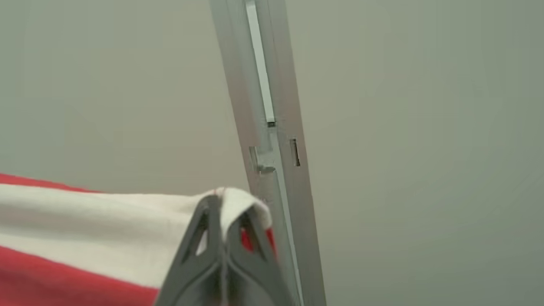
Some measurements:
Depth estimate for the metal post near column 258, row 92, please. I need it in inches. 18.2 in.
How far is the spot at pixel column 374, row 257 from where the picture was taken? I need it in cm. 50.9 cm.
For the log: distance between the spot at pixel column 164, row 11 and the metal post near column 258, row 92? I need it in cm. 14.5 cm.
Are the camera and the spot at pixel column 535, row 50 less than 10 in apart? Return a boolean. False
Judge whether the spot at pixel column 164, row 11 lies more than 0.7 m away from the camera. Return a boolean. False
